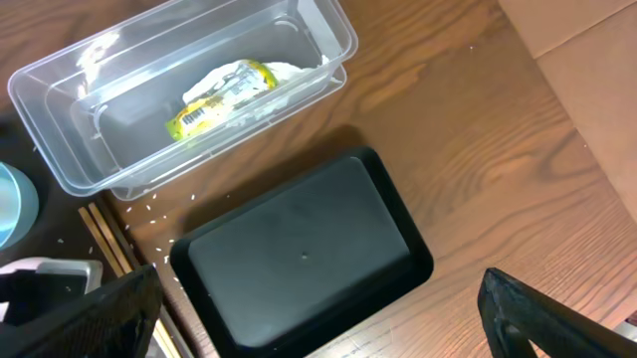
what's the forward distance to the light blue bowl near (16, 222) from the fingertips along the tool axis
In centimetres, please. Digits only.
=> 21
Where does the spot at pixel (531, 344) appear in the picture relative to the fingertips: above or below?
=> Below
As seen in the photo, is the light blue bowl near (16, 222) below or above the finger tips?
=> Above
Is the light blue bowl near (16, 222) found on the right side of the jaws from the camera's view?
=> No
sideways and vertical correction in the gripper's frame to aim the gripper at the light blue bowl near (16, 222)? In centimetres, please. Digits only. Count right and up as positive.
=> -31, -11
